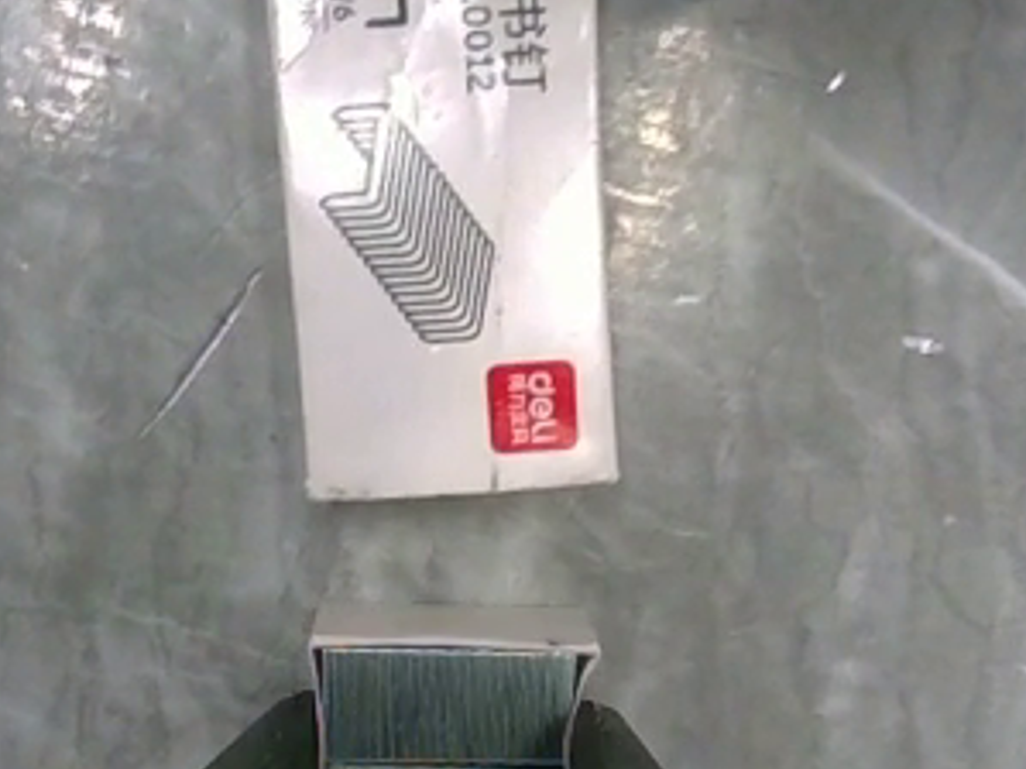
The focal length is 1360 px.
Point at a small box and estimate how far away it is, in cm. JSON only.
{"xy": [434, 29], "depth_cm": 12.2}
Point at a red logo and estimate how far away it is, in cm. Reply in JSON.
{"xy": [530, 393], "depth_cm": 12.9}
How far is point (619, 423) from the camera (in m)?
0.15
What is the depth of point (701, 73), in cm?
14.1
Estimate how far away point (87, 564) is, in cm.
14.7
